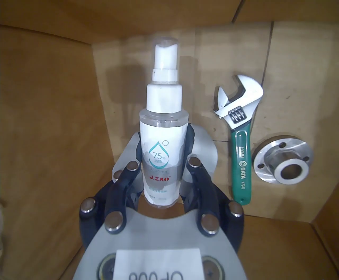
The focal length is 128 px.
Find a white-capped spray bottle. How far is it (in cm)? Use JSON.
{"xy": [162, 127], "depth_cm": 9.4}
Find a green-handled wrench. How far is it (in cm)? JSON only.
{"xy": [239, 148], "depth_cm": 12.9}
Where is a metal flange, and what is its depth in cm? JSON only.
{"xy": [283, 163], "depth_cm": 10.9}
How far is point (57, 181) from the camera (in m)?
0.12
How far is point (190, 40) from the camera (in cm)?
11.5
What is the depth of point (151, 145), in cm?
10.1
